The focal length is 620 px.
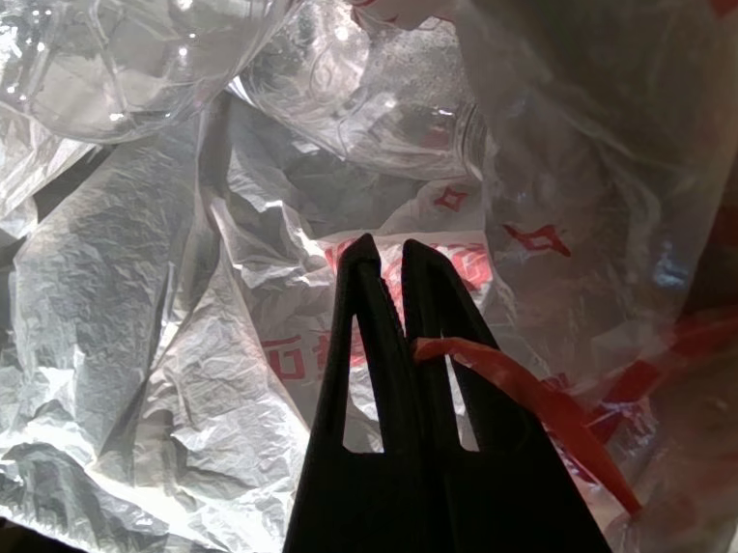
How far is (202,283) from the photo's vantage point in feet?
0.857

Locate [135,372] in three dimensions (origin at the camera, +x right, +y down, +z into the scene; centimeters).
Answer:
(-9.2, 3.8, 24.0)

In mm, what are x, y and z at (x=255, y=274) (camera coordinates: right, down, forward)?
(-48, -1, 259)

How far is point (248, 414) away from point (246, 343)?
29 mm

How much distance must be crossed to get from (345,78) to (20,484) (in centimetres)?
20.5

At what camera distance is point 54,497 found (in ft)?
0.751

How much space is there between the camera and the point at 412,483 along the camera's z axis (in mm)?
79

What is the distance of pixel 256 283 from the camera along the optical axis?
257 mm

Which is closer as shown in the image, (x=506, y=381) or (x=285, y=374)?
(x=506, y=381)

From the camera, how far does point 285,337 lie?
0.238 m

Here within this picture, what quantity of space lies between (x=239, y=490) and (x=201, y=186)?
138 millimetres

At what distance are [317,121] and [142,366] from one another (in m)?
0.129

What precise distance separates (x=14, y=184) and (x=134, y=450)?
106 mm

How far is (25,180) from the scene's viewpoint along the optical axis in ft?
0.628

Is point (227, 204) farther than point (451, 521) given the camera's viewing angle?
Yes

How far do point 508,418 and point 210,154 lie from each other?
23.8 centimetres

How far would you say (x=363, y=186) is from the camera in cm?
27.2

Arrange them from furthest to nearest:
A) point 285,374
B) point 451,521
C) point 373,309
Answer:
point 285,374 > point 373,309 > point 451,521

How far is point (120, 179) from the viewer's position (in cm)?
26.5

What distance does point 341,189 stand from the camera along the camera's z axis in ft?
0.906

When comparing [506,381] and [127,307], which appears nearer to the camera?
[506,381]

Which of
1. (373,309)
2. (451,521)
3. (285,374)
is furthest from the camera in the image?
(285,374)

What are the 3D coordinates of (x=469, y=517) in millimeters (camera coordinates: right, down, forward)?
(12, 29, 75)
